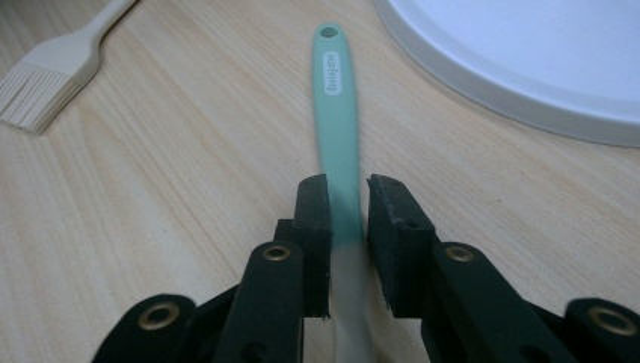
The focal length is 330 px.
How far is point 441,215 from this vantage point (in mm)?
114

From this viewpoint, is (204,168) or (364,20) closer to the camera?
(204,168)

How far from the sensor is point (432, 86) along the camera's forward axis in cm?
13.9

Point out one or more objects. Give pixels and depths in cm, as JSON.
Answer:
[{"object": "handle", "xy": [337, 136], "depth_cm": 10.6}]

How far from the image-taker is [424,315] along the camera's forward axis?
0.234 feet

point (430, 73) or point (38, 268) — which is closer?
point (38, 268)

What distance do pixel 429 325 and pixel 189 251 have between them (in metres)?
0.081

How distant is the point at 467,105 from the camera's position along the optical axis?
13.4 cm

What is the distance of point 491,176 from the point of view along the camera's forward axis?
119 mm

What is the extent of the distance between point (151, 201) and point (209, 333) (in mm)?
78

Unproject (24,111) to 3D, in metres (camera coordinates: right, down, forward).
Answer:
(-0.126, -0.030, 0.140)

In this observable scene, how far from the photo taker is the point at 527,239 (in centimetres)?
10.8

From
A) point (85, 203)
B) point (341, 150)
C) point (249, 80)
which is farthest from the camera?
point (249, 80)

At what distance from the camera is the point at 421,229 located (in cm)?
6.9

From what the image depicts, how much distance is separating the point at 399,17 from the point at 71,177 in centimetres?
15.2

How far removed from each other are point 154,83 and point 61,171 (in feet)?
0.173

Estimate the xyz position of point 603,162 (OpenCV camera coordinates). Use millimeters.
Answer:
(104, -7, 119)

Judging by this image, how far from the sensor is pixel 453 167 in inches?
4.79
